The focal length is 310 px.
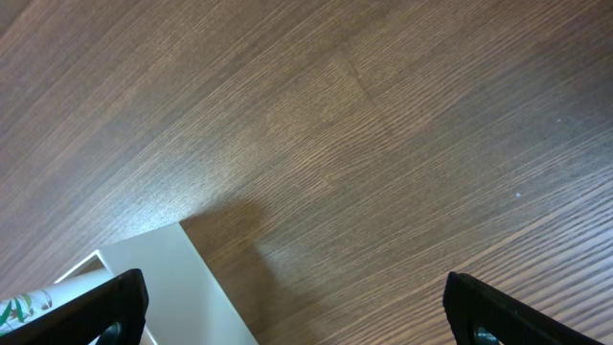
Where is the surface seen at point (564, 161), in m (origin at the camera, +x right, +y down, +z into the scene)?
(0.216, -0.008, 0.255)

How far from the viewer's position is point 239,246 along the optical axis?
32.1 cm

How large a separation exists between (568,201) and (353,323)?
0.704 feet

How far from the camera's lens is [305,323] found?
31.0cm

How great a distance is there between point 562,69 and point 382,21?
0.501 ft

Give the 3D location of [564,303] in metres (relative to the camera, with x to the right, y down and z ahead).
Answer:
(0.220, 0.111, 0.260)

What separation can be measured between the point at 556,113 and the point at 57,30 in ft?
1.701

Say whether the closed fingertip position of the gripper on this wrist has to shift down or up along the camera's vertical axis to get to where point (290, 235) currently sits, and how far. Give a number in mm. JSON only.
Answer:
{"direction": "down", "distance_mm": 29}

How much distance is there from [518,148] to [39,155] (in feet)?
1.688

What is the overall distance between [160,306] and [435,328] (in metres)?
0.243

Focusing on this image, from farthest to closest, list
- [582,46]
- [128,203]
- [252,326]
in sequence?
[128,203], [252,326], [582,46]

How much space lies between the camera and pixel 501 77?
0.859 feet

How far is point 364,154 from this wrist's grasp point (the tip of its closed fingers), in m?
0.209

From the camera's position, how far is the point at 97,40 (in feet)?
1.139

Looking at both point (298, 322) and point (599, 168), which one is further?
point (298, 322)

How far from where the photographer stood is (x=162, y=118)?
0.334 metres

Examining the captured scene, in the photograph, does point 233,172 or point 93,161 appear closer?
point 233,172

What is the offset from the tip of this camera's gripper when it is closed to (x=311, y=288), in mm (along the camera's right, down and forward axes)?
(8, 81, 212)

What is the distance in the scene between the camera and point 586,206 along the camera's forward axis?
0.253m

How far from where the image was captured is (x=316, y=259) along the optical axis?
0.998ft

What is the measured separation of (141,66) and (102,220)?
7.15 inches

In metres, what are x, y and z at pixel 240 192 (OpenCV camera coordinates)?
(-0.064, 0.021, 0.318)

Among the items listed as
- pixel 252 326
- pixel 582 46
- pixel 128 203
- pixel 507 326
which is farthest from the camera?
pixel 128 203

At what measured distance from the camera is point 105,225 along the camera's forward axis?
14.05 inches

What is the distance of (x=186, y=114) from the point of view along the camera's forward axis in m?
0.327

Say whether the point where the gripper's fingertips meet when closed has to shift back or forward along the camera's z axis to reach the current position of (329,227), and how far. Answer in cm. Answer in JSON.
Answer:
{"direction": "forward", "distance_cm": 20.5}

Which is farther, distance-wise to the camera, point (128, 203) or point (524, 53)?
point (128, 203)
